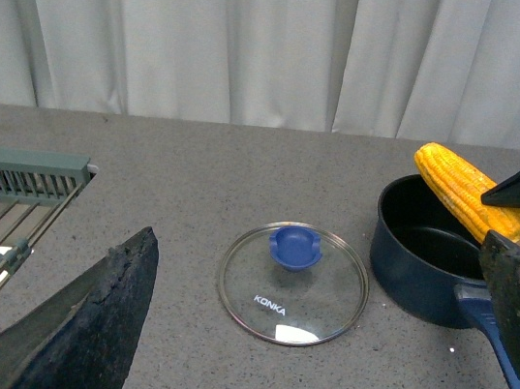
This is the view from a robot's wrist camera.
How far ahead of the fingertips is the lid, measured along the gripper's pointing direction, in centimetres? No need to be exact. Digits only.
24

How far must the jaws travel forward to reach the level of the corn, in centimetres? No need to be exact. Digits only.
21

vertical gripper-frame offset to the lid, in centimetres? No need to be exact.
down by 26

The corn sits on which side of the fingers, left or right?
right

